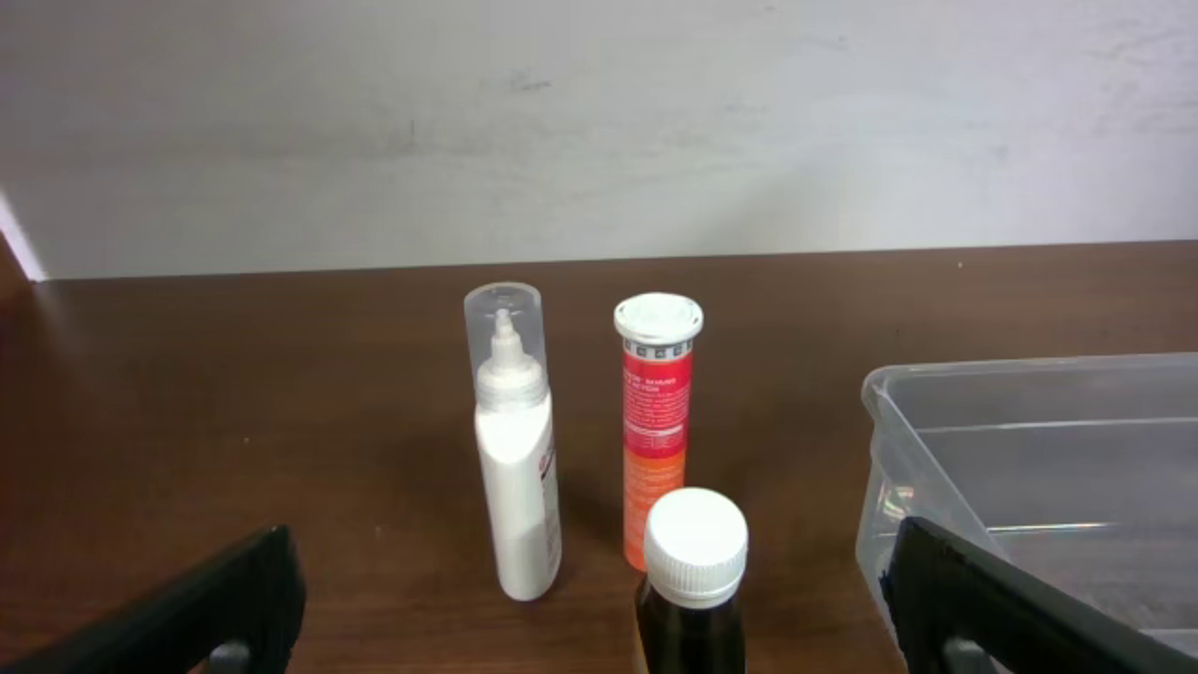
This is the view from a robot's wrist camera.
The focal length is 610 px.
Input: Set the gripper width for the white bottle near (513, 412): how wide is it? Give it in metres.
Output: Around 0.028 metres
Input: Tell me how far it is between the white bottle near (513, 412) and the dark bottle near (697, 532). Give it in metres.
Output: Around 0.096 metres
